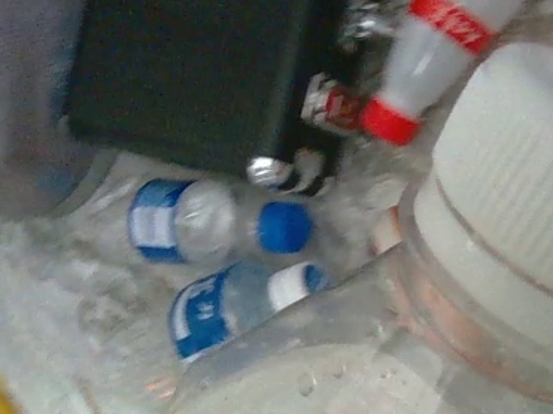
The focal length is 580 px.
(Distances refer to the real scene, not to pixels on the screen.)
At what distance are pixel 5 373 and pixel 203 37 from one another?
0.402m

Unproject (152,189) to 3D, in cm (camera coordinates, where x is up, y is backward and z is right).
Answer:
(1.0, -38.8, -7.8)

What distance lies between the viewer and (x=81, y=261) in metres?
0.517

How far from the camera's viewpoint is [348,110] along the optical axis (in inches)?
13.28

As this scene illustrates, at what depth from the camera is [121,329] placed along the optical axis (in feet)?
1.556

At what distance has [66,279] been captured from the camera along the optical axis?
52.9 cm

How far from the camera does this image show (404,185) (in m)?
0.329

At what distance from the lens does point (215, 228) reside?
355 millimetres

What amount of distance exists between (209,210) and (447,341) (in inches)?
11.46

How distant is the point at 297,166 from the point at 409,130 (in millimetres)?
64

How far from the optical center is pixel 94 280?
1.648 feet

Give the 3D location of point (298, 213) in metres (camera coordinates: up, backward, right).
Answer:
(-0.004, -0.344, 0.014)

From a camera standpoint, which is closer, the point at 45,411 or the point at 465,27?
the point at 465,27

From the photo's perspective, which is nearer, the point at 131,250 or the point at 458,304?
the point at 458,304

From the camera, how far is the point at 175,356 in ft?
1.413

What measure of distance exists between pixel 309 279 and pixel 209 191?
87mm

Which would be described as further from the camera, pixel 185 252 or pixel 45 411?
pixel 45 411

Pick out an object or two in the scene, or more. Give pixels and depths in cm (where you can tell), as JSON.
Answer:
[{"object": "clear white-capped bottle", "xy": [470, 387]}, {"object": "black case", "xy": [215, 32], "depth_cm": 34.8}]
